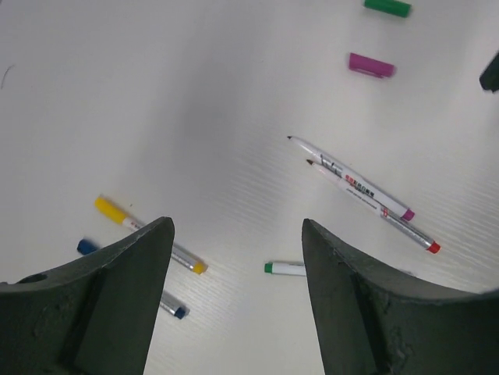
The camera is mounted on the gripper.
### Dragging a cursor across the photo from the right edge to the left edge, which would it pass first, the magenta cap at (366,66) or the blue cap at (86,246)?
the magenta cap

### Sweeping your gaze from the left side of the picture, which of the blue cap at (86,246) or the magenta cap at (366,66) would you notice earlier?
the blue cap

